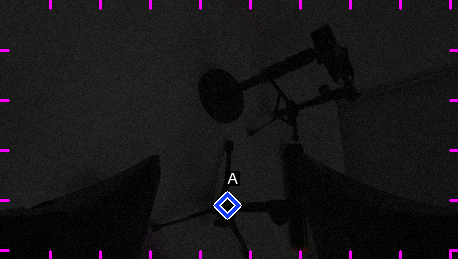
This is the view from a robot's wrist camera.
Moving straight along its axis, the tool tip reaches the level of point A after 0.057 m.
